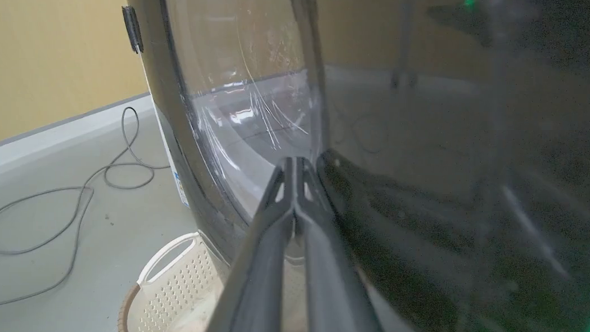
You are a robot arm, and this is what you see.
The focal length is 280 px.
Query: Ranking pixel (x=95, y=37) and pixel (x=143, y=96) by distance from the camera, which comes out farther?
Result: I think pixel (x=143, y=96).
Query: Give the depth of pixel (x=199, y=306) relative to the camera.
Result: The camera is 53.9 cm from pixel (x=199, y=306).
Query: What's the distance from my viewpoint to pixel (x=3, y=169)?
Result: Pixel (x=3, y=169) sits about 80.3 cm away.
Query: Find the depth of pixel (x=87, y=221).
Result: Close to 68.4 cm.
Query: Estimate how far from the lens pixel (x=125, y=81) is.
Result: Estimated at 98.7 cm.
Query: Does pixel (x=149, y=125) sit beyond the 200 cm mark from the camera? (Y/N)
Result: N
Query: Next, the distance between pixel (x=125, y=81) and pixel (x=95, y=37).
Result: 17.6 cm or so.
